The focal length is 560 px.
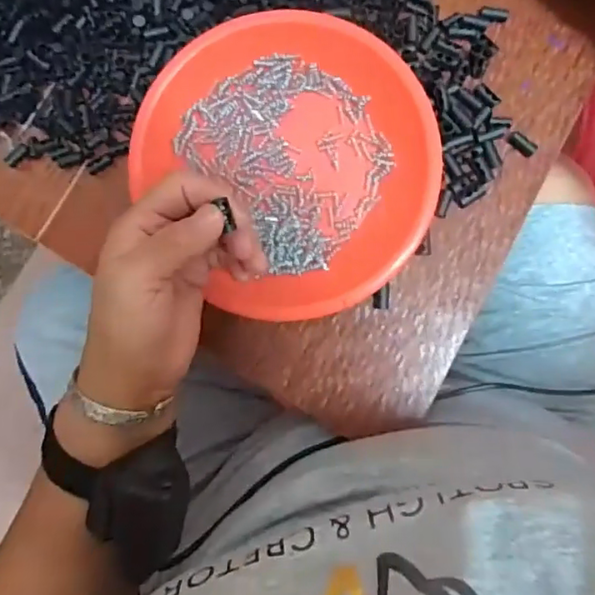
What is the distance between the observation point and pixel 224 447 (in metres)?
0.480

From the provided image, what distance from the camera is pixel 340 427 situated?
0.373 meters

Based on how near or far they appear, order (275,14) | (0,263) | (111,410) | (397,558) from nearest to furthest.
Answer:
(397,558) < (111,410) < (275,14) < (0,263)

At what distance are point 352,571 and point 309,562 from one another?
2.0 cm

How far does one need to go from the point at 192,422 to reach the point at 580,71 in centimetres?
39.3

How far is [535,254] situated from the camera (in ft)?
1.456

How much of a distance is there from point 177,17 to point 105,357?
0.806 ft

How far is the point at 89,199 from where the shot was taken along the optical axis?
0.393m

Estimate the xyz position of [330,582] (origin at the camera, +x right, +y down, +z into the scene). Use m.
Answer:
(0.013, 0.107, 0.243)

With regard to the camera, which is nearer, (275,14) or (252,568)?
(252,568)

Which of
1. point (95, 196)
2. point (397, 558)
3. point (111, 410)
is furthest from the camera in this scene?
point (95, 196)

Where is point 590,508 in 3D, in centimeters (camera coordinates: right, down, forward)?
(11.4, 7.9, 23.7)

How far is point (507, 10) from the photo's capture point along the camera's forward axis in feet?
1.168

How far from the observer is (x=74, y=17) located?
371 mm

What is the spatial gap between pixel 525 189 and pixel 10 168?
36.2 centimetres

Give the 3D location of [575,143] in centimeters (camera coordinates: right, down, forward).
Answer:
(33.3, -18.7, 64.4)

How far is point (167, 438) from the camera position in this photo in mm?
334

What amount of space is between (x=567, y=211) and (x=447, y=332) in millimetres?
161

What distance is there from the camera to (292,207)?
14.55 inches

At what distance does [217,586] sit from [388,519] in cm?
7.6

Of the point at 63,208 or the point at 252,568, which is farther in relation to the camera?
the point at 63,208

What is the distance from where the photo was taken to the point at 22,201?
0.398m

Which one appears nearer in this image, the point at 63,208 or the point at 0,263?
the point at 63,208
